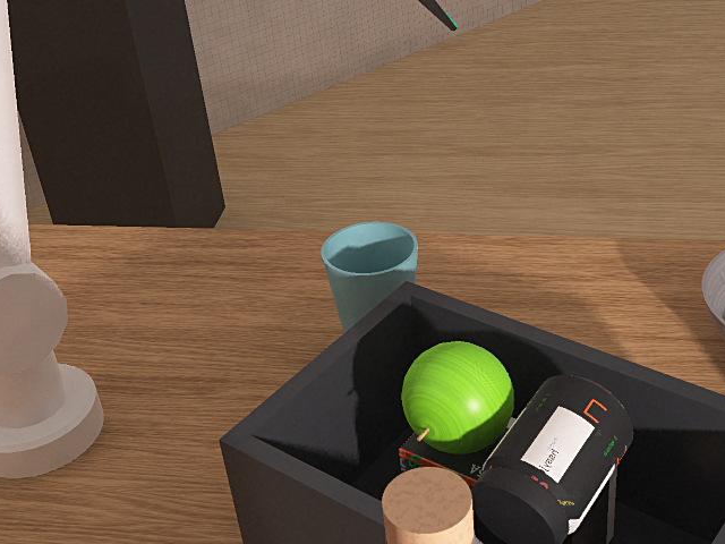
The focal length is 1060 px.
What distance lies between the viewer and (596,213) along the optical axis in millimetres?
2686

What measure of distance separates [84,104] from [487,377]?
193.6 centimetres

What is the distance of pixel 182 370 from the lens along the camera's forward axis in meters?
0.924

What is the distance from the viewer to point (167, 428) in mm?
863

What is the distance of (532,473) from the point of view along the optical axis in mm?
601

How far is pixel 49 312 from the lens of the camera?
0.782 m

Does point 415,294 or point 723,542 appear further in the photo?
point 415,294

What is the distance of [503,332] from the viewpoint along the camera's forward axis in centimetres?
73.4

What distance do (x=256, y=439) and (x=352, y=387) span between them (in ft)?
0.346

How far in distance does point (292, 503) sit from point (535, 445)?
153 mm

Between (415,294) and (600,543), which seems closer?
(600,543)

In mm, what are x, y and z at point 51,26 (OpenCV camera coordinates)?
(-670, -529, 2307)

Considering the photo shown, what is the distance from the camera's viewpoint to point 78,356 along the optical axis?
955 millimetres

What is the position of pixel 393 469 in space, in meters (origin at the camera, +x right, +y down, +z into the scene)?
(0.023, 0.148, 0.796)

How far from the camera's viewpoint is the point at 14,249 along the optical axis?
760mm

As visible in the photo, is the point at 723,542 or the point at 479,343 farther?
the point at 479,343

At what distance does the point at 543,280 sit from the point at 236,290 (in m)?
0.290
